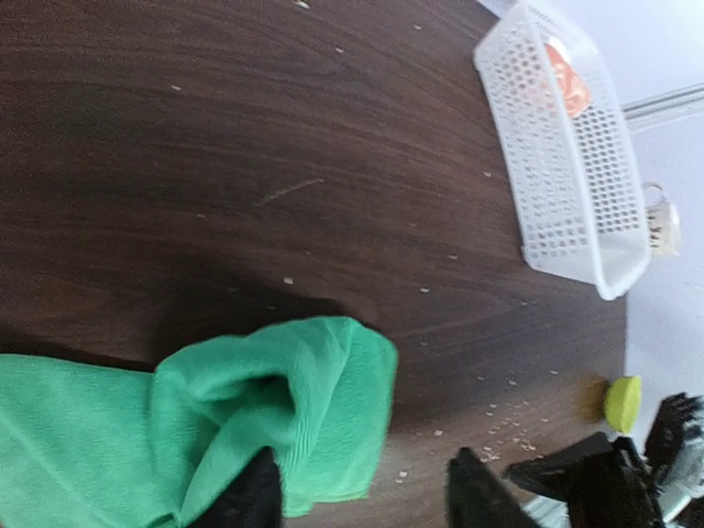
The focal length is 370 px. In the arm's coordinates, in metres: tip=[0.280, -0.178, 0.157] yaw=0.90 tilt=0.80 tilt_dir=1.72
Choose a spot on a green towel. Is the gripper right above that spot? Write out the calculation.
Green towel: pixel (106, 446)
Spot straight below the gripper: (247, 396)
Offset right in the image ~ -0.079 m
Offset up in the image ~ -0.035 m
Image right, in the arm's axes = (cos(yaw), sin(yaw)) = (cos(0.90), sin(0.90)) = (0.622, 0.783)
Image up, in the arm's axes = (-sin(yaw), cos(yaw)) = (-0.783, 0.622)
Move = offset right * image right + offset up * image up = -0.079 * (0.622, 0.783) + (-0.035) * (-0.783, 0.622) = (-0.022, -0.084) m
Goal = tip + move = (0.280, -0.178) + (-0.022, -0.084) = (0.258, -0.262) m
Length of the move = sqrt((-0.022)**2 + (-0.084)**2) = 0.087 m
Lined up (within 0.02 m)? 0.087 >= 0.02, so no
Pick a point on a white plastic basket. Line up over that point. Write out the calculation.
White plastic basket: pixel (573, 171)
Spot straight below the gripper: (247, 396)
Offset right in the image ~ 0.261 m
Offset up in the image ~ 0.173 m
Image right, in the arm's axes = (cos(yaw), sin(yaw)) = (cos(0.90), sin(0.90)) = (0.622, 0.783)
Image up, in the arm's axes = (-sin(yaw), cos(yaw)) = (-0.783, 0.622)
Move = offset right * image right + offset up * image up = 0.261 * (0.622, 0.783) + 0.173 * (-0.783, 0.622) = (0.027, 0.312) m
Goal = tip + move = (0.280, -0.178) + (0.027, 0.312) = (0.307, 0.134) m
Length of the move = sqrt(0.027**2 + 0.312**2) = 0.313 m
Already lined up (within 0.02 m)? 0.313 >= 0.02, so no
